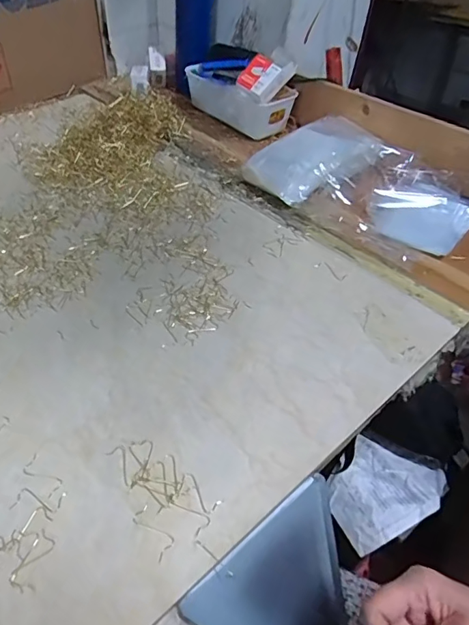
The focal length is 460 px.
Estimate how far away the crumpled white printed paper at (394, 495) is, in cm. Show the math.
Endpoints: (402, 457), (359, 557)
Physical size ≈ 15.1 cm
Apparent size = √((402 − 359)² + (557 − 457)²) = 109 px
Distance = focal length × physical size / apparent size = 460 × 15.1 / 109 = 63.7 cm
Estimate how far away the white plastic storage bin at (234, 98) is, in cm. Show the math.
Endpoints: (189, 95), (297, 95)
Physical size ≈ 18.1 cm
Apparent size = 297 − 189 = 108 px
Distance = focal length × physical size / apparent size = 460 × 18.1 / 108 = 77.1 cm
